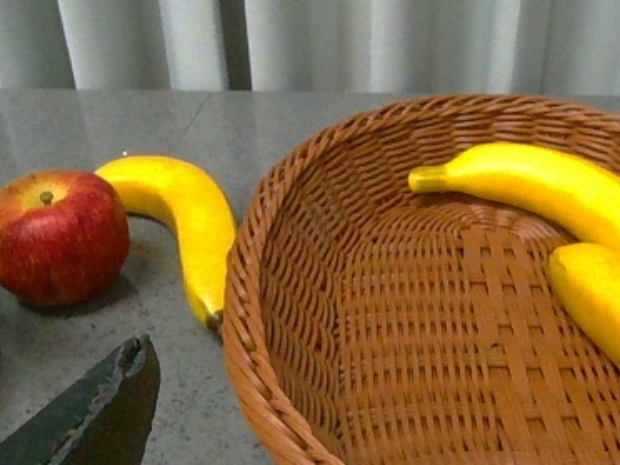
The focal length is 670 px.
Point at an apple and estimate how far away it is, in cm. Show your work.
Position in the image: (54, 225)
Edges: (55, 170), (55, 304)
Apparent size = 304 - 170 = 134 px
Physical size ~ 7.1 cm
Distance = focal length * physical size / apparent size = 670 * 7.1 / 134 = 35.5 cm
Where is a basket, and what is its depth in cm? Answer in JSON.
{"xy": [412, 375], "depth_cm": 29.9}
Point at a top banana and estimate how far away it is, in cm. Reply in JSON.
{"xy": [554, 184], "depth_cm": 38.7}
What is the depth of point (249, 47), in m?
0.634
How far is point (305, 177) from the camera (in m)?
0.365
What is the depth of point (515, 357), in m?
0.309
